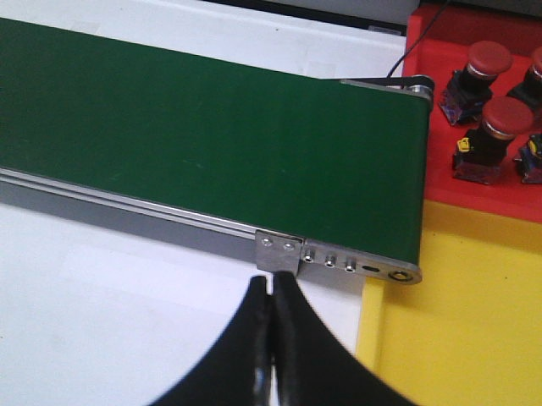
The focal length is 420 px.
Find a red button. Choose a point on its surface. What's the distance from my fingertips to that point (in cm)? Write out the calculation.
Where the fingertips would meet: at (278, 307), depth ≈ 11.7 cm
Red button: at (489, 58), depth ≈ 36.3 cm
Forward = object depth - fingertip depth = 36.3 - 11.7 = 24.6 cm
Right of the fingertips ≈ 18.8 cm
Down from the fingertips ≈ -14.8 cm
Distance = √(forward² + right² + down²) = √(24.6² + 18.8² + (-14.8)²) = 34.3 cm
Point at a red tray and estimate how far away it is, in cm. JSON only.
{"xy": [441, 54], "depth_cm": 47.3}
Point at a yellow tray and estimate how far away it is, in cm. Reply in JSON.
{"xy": [454, 338], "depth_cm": 31.6}
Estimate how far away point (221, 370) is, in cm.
7.1
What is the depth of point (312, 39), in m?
0.482
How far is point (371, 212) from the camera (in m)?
0.293
